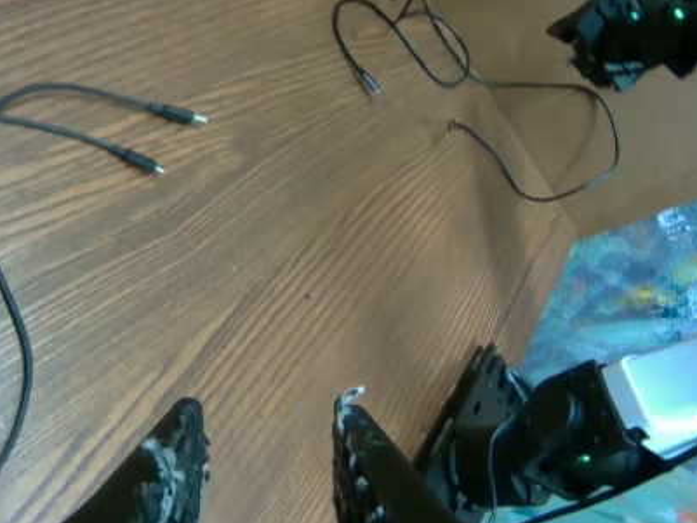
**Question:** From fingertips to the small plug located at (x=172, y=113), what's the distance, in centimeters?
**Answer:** Distance is 39 cm.

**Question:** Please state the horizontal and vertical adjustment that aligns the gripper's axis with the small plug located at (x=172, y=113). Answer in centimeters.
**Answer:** Shift 8 cm to the left and 5 cm down.

